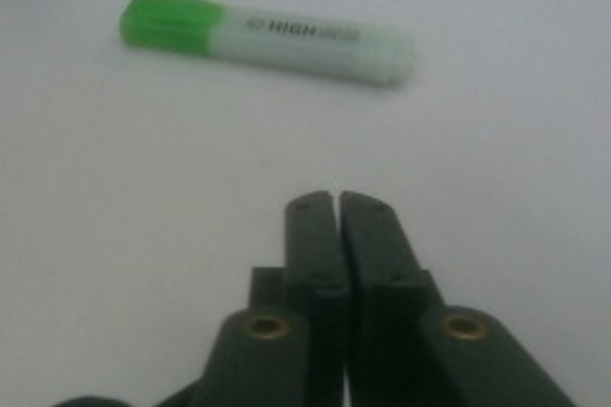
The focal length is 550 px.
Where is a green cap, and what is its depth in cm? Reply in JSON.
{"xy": [166, 21], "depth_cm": 23.0}
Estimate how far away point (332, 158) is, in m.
0.204
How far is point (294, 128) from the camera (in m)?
0.212
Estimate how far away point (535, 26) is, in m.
0.249
